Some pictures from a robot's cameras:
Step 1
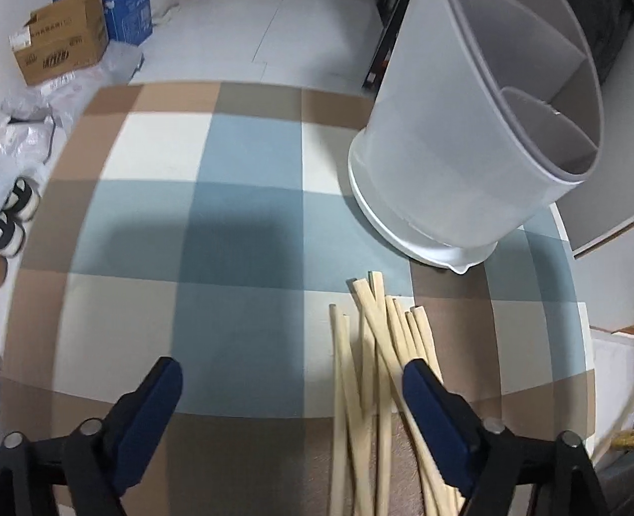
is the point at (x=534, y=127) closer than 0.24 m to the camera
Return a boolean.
true
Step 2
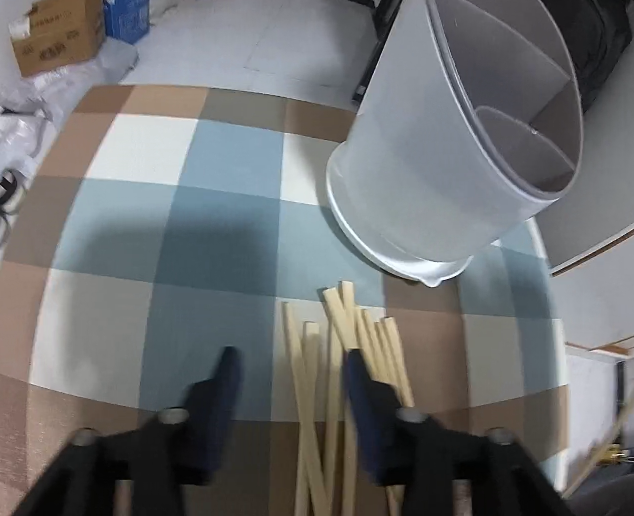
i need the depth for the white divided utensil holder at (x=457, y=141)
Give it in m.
0.093 m
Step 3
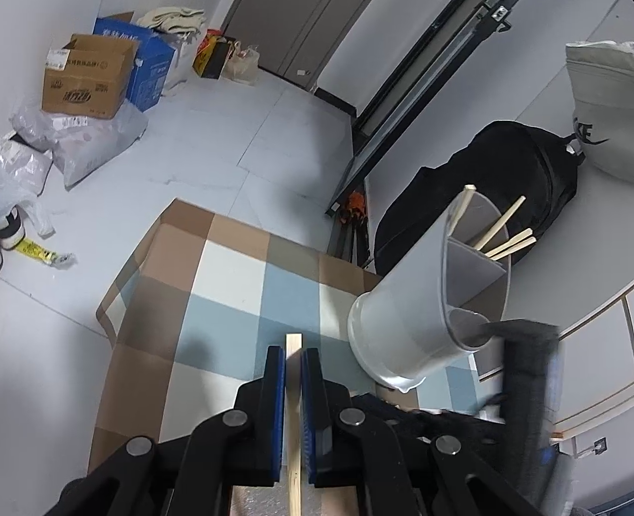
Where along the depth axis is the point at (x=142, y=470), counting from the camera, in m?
0.046 m
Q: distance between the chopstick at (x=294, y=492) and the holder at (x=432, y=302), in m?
0.161 m
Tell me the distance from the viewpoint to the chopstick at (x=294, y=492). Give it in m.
0.097 m
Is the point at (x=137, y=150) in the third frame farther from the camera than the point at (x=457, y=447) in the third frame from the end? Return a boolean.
true
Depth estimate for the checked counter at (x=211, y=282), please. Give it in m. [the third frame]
0.250 m
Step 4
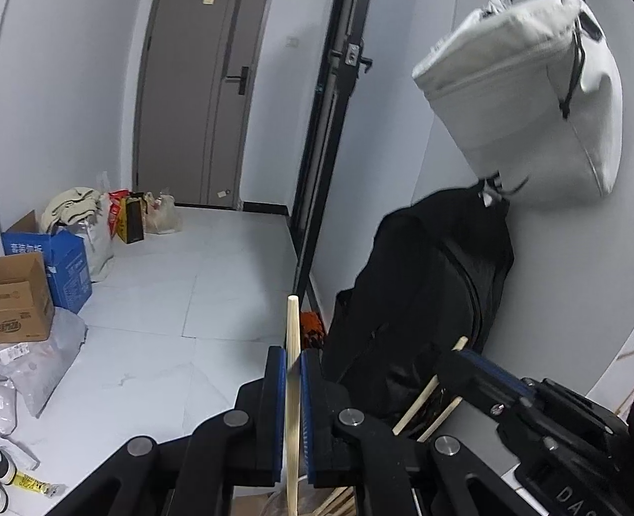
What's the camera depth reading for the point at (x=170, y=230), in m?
1.706 m
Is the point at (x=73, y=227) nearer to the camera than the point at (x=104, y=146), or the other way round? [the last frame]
the point at (x=73, y=227)
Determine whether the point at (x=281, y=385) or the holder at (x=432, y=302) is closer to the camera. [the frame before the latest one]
the point at (x=281, y=385)
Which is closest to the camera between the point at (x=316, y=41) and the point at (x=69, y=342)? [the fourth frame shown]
the point at (x=69, y=342)
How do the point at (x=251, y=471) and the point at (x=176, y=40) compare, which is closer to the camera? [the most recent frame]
the point at (x=251, y=471)
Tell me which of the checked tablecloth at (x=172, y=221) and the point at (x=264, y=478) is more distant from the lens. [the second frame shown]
the checked tablecloth at (x=172, y=221)
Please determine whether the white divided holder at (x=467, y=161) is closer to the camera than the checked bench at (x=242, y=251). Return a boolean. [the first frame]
true
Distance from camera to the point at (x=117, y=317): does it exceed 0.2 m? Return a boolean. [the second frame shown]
false
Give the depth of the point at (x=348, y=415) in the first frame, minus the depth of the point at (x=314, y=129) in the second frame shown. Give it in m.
-0.084 m
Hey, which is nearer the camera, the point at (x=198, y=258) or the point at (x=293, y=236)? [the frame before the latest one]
the point at (x=198, y=258)
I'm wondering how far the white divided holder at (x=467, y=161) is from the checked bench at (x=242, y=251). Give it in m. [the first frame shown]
0.112 m
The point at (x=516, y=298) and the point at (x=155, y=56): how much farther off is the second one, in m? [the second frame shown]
0.570 m
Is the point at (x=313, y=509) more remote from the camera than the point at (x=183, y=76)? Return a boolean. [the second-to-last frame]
false
